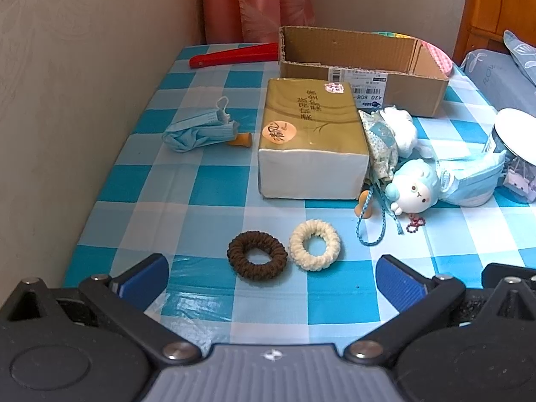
- which is nearer, the cream scrunchie at [315, 244] or the white plush
- The cream scrunchie.
- Which of these two is further from the camera: the blue sheep toy, the crumpled blue mask at [200, 128]?
- The crumpled blue mask.
- Any idea how far the blue sheep toy at [413, 190] is from the white lid at [526, 151], in centimeters?
- 15.0 cm.
- Given the brown scrunchie at [257, 254] and the blue checked table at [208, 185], return the one farther from the camera.
- The blue checked table.
- What is the depth value of the gold tissue pack, in centimeters?
- 27.2 cm.
